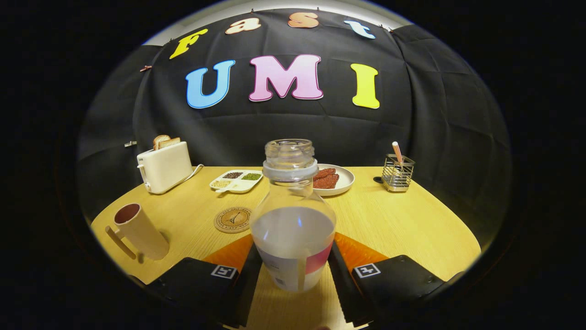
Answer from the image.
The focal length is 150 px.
Distance of the round cork coaster at x=233, y=220 from the lens?
1: 26 cm
2: 7 cm
3: 52 cm
4: 13 cm
1: 26 cm

Find the difference in distance from the camera, point x=218, y=130 versus the wooden table at x=403, y=224.
1: 19 cm
2: 4 cm
3: 42 cm
4: 9 cm
3: 42 cm

Judge whether point x=321, y=232 lies more than 20 cm away from the camera.
1: No
2: Yes
1: No

Determine whether point x=190, y=200 or point x=222, y=85 is closer to the camera.
1: point x=190, y=200
2: point x=222, y=85
1: point x=190, y=200

Give me the range from the camera to point x=229, y=173.
1: 77 cm
2: 116 cm
3: 176 cm
4: 51 cm
4: 51 cm

Need depth of point x=203, y=86 from the camera.
1: 111 cm
2: 55 cm
3: 78 cm
2: 55 cm

Tell me the distance between the round cork coaster at x=233, y=220 and the wooden table at x=403, y=224.
1: 68 cm
2: 33 cm
2: 33 cm

How far into the scene is point x=246, y=220, counting from the camera?
1: 37 cm
2: 18 cm
3: 26 cm
3: 26 cm

